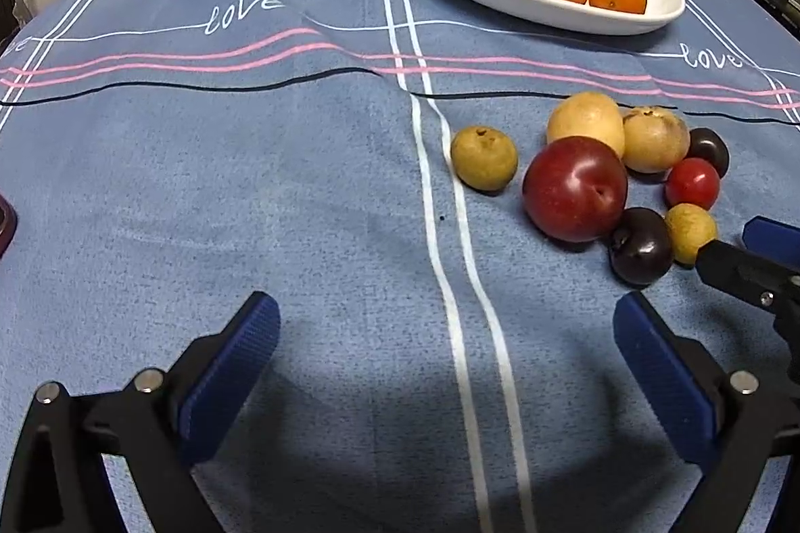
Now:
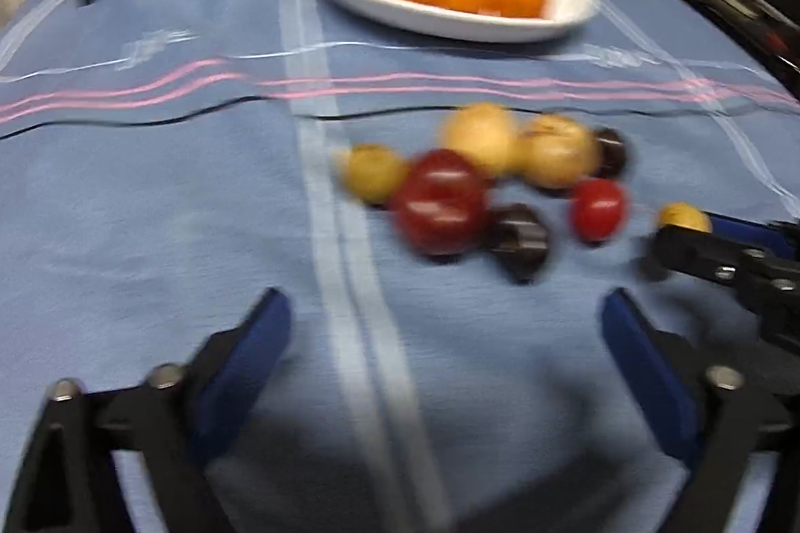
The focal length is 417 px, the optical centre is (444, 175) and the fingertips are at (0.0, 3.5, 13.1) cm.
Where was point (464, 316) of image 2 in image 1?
[568, 308]
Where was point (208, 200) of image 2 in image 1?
[302, 172]
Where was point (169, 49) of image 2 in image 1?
[257, 15]
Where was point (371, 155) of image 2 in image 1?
[481, 137]
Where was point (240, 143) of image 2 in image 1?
[336, 116]
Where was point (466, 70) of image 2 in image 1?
[564, 58]
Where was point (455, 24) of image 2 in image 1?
[553, 12]
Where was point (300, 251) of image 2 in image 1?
[402, 232]
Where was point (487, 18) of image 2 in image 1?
[584, 8]
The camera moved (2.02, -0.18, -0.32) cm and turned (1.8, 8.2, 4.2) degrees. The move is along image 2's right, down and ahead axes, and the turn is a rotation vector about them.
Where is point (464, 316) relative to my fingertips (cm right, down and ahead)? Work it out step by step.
Match in image 1: (568, 308)
Lens distortion: too large to triangulate
Depth by eye: about 15.0 cm
Right of the camera: about 0.8 cm
Down from the camera: about 5.3 cm
From the fingertips = (right, down, depth) - fingertips = (0.8, 5.3, 15.0) - (0.0, 3.5, 13.1) = (0.8, 1.8, 1.9) cm
Would closing now pinch that exact spot? no
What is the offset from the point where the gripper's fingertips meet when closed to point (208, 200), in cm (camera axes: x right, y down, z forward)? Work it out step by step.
Match in image 1: (302, 172)
Lens distortion: too large to triangulate
Depth by eye: about 16.1 cm
Right of the camera: about -10.3 cm
Down from the camera: about 1.1 cm
From the fingertips = (right, down, depth) - fingertips = (-10.3, 1.1, 16.1) - (0.0, 3.5, 13.1) = (-10.3, -2.4, 3.0) cm
Would closing now pinch that exact spot? no
